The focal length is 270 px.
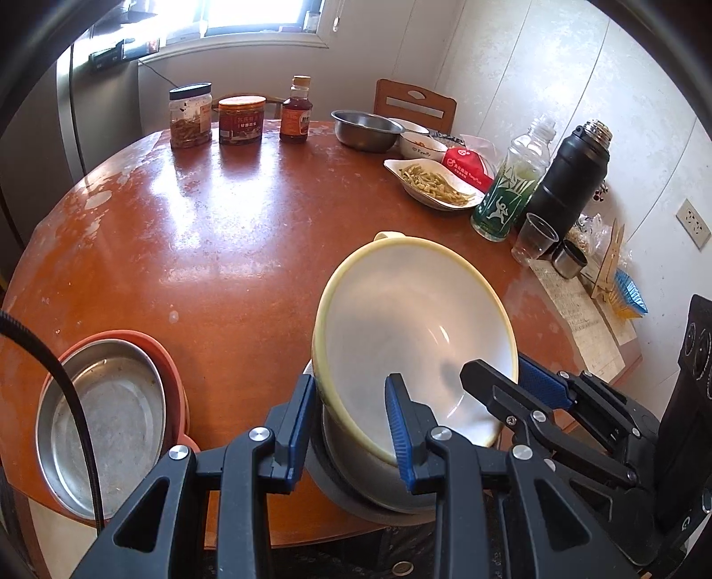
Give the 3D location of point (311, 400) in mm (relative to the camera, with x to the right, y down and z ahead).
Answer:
(-17, 35, 102)

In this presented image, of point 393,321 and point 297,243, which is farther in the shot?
point 297,243

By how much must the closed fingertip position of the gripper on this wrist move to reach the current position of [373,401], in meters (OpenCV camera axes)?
(0.011, 0.011, 0.004)

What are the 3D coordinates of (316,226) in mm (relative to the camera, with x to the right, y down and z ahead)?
(-46, -105, 329)

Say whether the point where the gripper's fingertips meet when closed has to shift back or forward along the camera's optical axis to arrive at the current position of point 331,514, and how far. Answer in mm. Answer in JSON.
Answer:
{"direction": "forward", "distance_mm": 23}

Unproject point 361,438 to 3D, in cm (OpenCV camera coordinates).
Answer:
(0.3, 5.0, 9.9)

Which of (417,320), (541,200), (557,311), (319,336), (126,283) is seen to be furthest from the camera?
(541,200)

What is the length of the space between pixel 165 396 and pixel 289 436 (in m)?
0.117

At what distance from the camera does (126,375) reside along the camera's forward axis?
15.3 cm

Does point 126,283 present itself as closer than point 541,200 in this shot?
Yes

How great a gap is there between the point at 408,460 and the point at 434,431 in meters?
0.013

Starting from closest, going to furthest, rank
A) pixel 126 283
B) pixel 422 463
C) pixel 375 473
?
pixel 422 463 → pixel 375 473 → pixel 126 283

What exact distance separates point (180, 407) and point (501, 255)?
1.495 ft

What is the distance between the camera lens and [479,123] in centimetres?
91.8

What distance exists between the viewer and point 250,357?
0.213m

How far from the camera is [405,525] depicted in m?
0.121

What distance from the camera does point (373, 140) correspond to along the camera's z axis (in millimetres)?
491

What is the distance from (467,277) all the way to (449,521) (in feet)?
0.422

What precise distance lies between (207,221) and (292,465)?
0.324 metres

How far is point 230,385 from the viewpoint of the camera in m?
0.194

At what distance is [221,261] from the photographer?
0.871 ft

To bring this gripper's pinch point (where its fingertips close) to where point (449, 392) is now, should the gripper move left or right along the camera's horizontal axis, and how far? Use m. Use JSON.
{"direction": "right", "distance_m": 0.058}

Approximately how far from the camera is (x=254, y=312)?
0.782 ft

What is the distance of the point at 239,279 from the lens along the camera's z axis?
256mm

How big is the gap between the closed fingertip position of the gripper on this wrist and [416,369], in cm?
4.5

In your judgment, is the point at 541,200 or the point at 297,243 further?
the point at 541,200

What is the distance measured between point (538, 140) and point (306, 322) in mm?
397
